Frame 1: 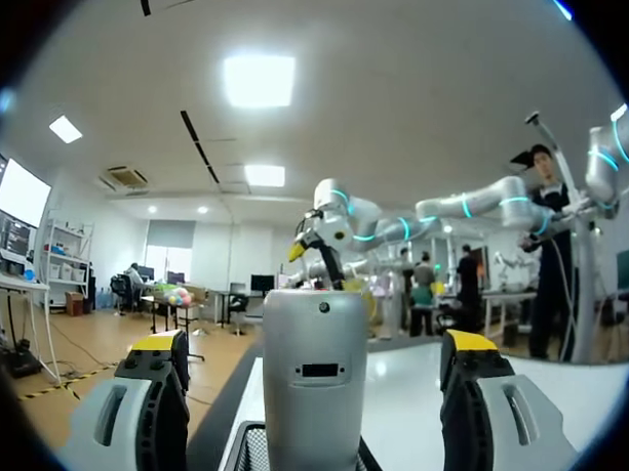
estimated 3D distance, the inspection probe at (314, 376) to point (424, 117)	2.55 m
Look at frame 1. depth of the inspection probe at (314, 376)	0.07 m
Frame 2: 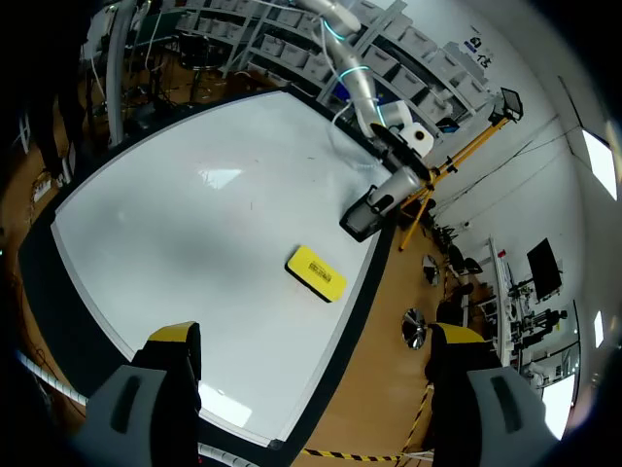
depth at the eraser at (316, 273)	0.35 m
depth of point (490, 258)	1.82 m
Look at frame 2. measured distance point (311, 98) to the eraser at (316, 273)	0.75 m
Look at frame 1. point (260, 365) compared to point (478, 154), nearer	point (260, 365)
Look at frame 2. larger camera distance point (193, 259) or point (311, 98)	point (311, 98)
